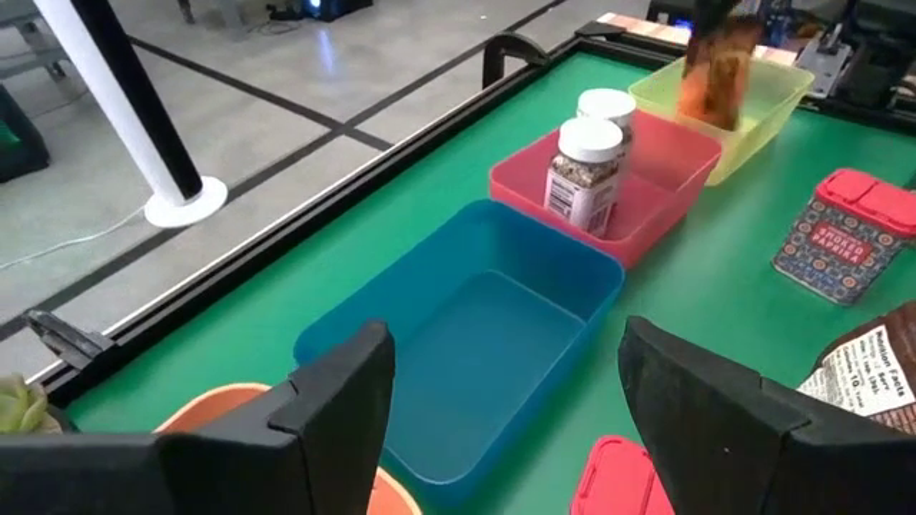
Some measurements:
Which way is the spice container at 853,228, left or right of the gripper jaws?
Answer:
right
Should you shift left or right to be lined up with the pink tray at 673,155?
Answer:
right
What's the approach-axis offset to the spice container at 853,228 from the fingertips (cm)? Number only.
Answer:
24.9
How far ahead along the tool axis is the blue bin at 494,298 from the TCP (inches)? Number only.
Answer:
10.4
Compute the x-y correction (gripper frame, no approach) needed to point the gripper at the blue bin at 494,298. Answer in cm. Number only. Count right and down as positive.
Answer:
[1.6, 10.7]
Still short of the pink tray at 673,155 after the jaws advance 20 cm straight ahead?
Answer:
yes
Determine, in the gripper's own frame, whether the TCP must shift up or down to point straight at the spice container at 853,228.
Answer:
down
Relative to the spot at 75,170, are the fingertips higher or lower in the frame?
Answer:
lower
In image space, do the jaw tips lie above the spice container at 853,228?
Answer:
no
